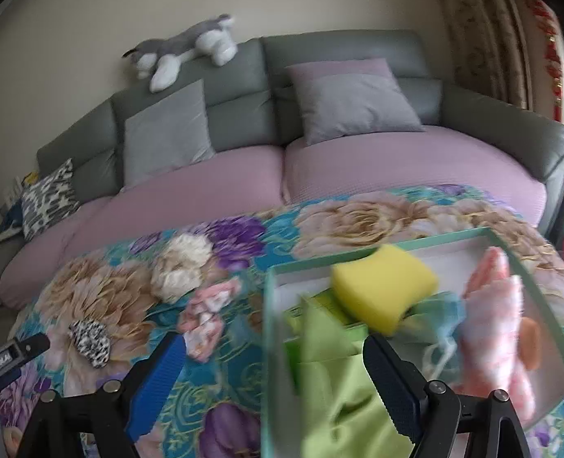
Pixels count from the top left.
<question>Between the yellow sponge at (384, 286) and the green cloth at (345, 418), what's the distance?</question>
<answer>111 mm.</answer>
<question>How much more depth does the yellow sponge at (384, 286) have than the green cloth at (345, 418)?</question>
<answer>63 mm.</answer>
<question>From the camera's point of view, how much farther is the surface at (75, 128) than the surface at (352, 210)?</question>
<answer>606 mm.</answer>
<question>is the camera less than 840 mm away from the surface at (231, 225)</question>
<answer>Yes.</answer>
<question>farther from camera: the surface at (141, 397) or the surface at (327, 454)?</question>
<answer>The surface at (327, 454).</answer>
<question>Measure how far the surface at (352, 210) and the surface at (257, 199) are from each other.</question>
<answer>223 mm.</answer>
